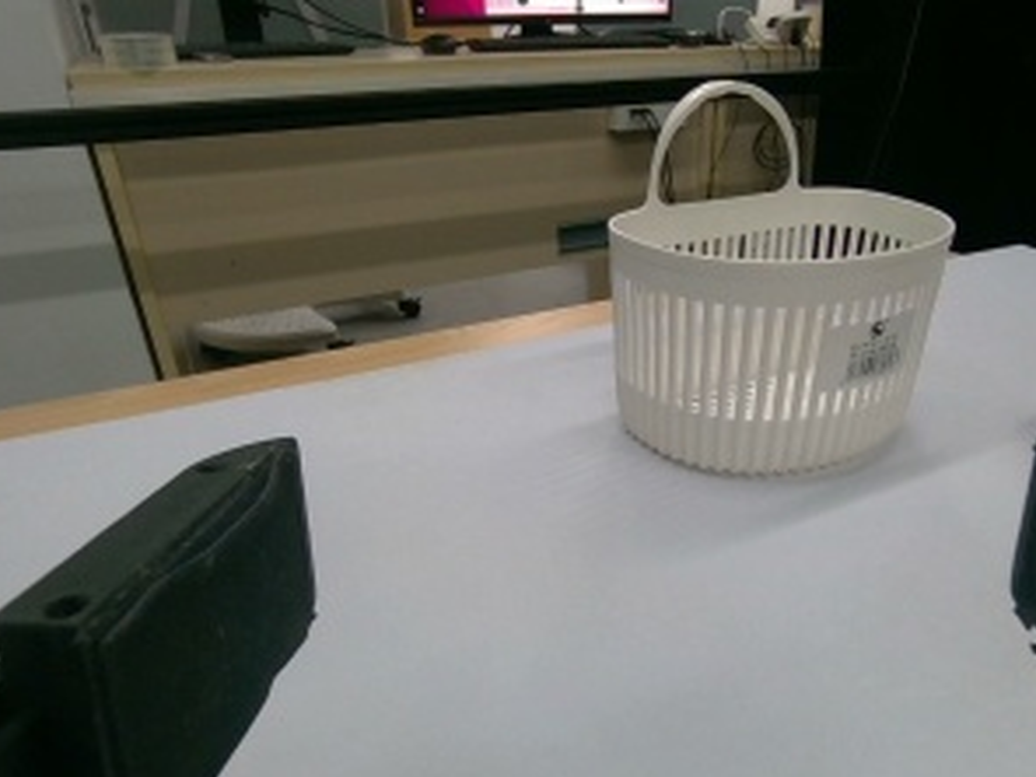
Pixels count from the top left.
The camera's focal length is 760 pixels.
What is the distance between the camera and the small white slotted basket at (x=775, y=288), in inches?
Maybe 12 inches.
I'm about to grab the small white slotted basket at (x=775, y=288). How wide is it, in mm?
Around 143 millimeters across.
